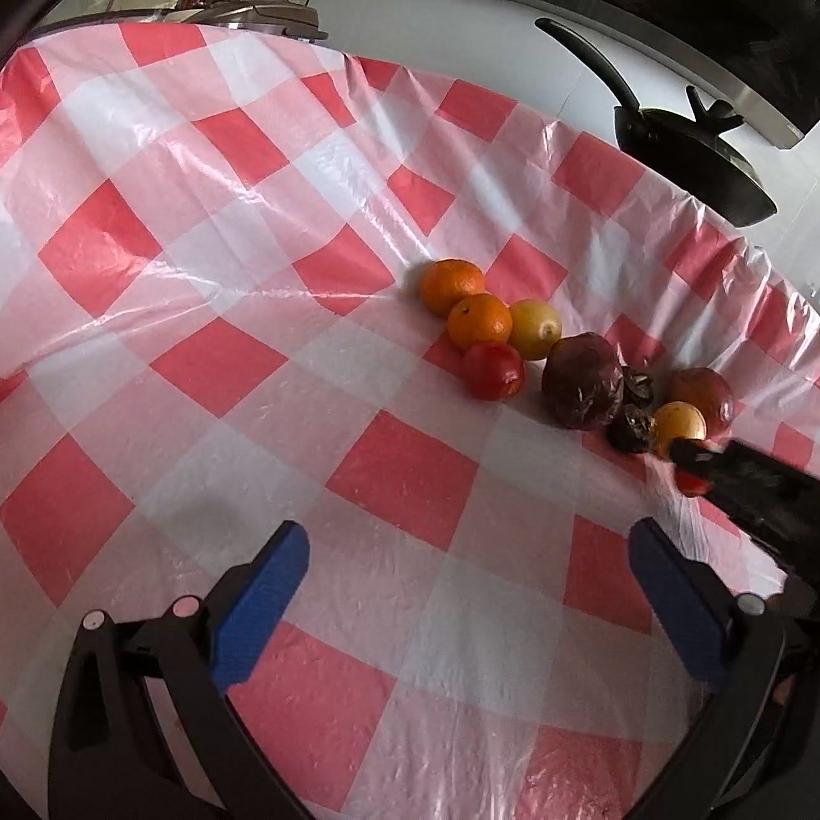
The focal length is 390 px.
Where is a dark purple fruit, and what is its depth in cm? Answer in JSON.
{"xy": [584, 390], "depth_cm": 22.2}
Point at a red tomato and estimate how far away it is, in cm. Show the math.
Pixel: (493, 371)
Edges: (461, 372), (525, 372)
Size in pixels = 525 − 461 = 64 px
Real size ≈ 3.7 cm
Depth = focal length × real size / size in pixels = 390 × 3.7 / 64 = 22.5 cm
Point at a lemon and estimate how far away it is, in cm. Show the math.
Pixel: (535, 328)
Edges: (535, 299), (535, 360)
Size in pixels = 360 − 299 = 61 px
Real size ≈ 4.4 cm
Depth = focal length × real size / size in pixels = 390 × 4.4 / 61 = 28.1 cm
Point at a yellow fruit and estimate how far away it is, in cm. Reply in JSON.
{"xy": [679, 424], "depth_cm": 25.6}
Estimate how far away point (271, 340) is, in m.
0.19
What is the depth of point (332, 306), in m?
0.24
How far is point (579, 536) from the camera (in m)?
0.19
